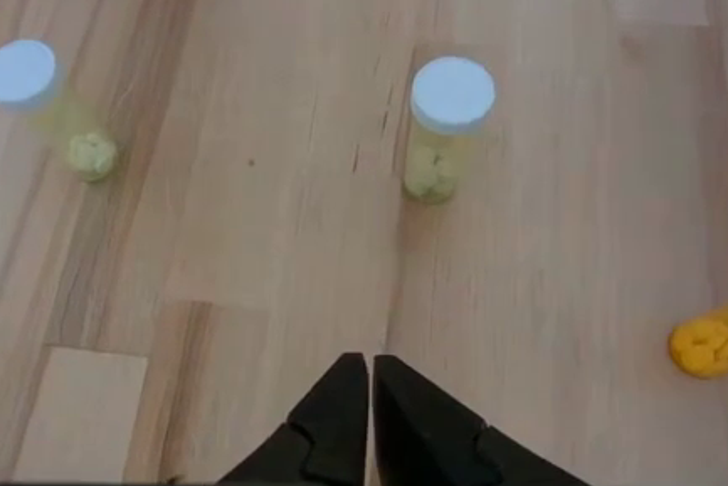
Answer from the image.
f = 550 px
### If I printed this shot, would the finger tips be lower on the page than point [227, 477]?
no

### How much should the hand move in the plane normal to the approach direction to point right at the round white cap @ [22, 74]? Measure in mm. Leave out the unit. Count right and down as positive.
[-116, -62]

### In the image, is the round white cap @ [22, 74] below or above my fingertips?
above

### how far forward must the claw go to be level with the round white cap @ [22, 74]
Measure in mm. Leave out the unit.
105

